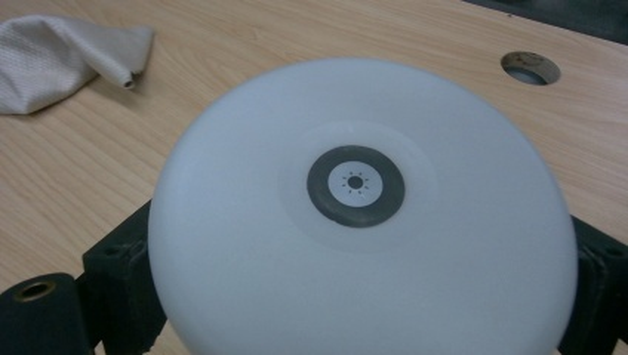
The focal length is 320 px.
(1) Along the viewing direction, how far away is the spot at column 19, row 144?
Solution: 23.7 cm
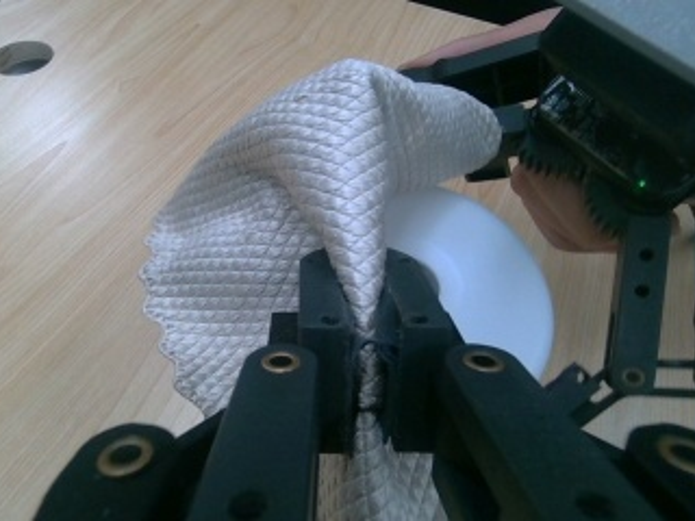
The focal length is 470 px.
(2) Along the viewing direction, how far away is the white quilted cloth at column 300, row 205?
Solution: 10.3 cm
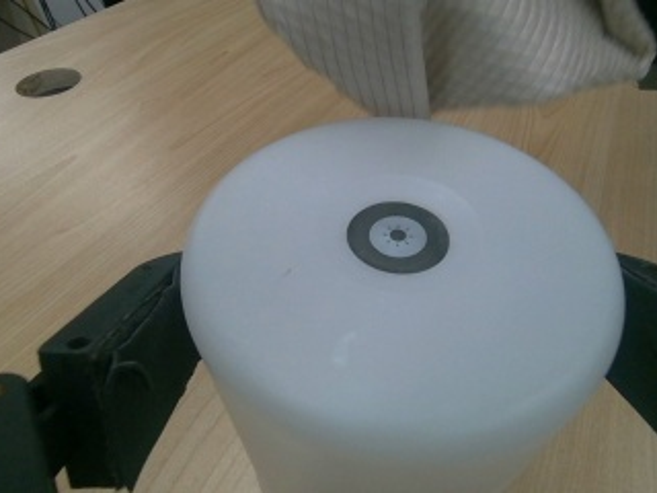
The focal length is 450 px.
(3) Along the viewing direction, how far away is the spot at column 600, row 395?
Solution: 18.3 cm
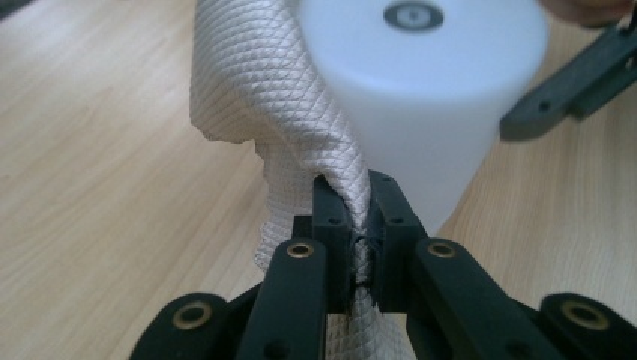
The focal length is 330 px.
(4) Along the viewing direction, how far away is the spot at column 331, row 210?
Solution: 8.3 cm
